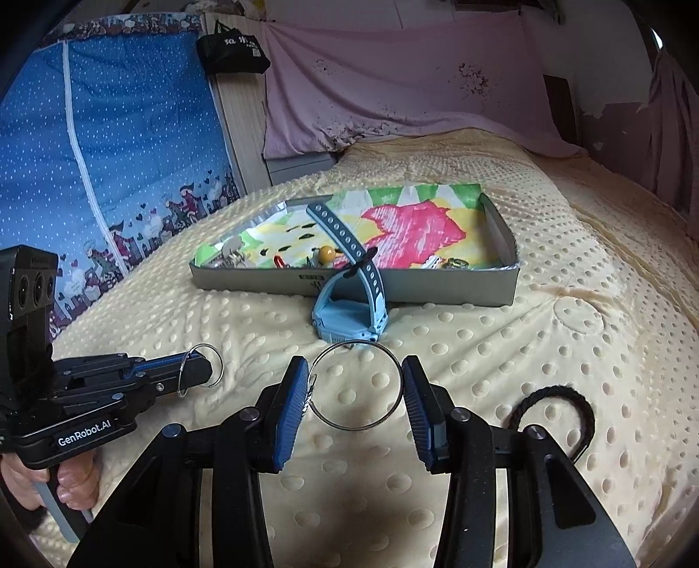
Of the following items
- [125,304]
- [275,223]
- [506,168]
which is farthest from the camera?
[506,168]

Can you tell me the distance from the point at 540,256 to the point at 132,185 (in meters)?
1.160

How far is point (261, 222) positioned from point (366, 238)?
19.6 cm

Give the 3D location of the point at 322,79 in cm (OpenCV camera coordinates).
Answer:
(-17.4, -130.8, 124.3)

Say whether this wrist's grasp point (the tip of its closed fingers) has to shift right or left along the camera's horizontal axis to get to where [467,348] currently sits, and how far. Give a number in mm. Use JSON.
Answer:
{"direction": "right", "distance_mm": 74}

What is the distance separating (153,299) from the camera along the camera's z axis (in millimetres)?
291

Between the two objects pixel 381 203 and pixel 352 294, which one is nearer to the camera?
pixel 352 294

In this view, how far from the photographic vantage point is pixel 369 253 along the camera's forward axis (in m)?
0.175

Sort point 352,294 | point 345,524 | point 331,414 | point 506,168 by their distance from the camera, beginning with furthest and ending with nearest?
point 506,168 > point 352,294 > point 331,414 > point 345,524

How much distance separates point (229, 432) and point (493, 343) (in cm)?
15.8

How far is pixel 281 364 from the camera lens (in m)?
0.181

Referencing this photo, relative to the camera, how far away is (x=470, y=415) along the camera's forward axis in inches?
2.72

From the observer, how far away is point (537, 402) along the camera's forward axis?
114 mm

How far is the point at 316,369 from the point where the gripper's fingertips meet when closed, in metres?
0.050

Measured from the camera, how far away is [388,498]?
95mm

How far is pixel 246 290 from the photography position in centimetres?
26.3

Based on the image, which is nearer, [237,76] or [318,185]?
[318,185]

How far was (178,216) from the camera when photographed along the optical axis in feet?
2.921

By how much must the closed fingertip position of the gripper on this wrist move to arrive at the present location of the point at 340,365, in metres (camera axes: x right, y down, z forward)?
(-0.008, 0.009, 0.041)

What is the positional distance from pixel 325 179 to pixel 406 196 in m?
0.426

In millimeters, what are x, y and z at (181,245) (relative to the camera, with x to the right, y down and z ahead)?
(-325, -95, 435)

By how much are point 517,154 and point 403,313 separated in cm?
100.3

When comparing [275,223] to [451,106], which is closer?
[275,223]

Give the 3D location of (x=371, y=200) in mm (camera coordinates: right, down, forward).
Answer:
(32, -150, 412)

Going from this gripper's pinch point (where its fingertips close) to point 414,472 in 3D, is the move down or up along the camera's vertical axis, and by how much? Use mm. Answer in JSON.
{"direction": "down", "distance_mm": 47}

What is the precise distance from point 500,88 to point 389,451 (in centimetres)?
175.6

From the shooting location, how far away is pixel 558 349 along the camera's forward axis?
138 mm
